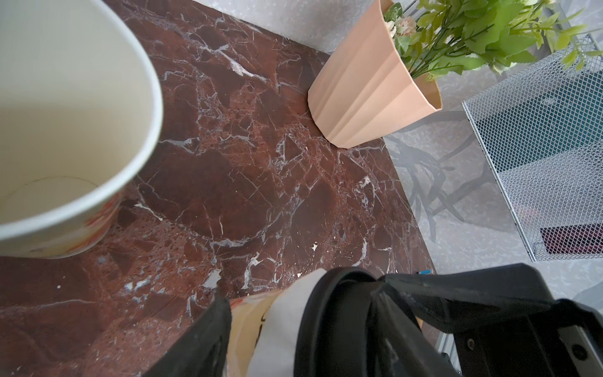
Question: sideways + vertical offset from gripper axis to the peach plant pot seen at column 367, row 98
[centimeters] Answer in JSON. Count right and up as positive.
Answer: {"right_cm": 10.6, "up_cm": 5.5}

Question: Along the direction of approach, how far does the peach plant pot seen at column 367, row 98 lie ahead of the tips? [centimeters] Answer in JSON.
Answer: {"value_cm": 29.2}

